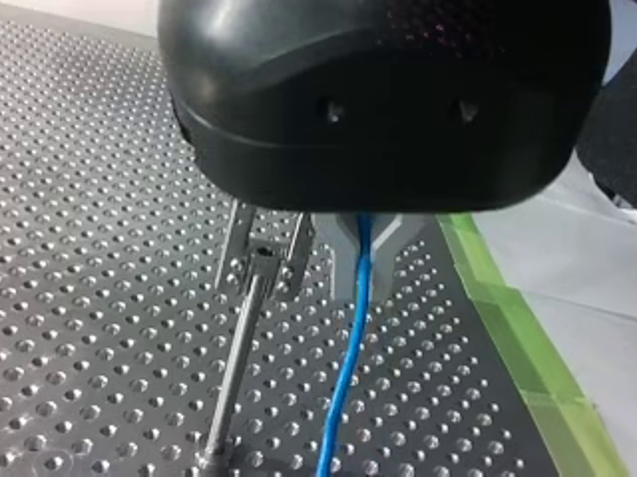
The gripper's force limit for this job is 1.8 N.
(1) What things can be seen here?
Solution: A metal surface with holes, a rounded black object, a blue cable, a metal rod with a bracket, and green tape.
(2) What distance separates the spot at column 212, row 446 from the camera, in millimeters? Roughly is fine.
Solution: 280 millimeters.
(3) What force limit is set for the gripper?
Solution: The gripper's force limit is 1.8 N.
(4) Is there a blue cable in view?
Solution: Yes, there is.
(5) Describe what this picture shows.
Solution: A rounded black object hangs into view over a metal surface full of holes, with a blue cable, a thin metal rod in a bracket, and green tape along the surface's edge.
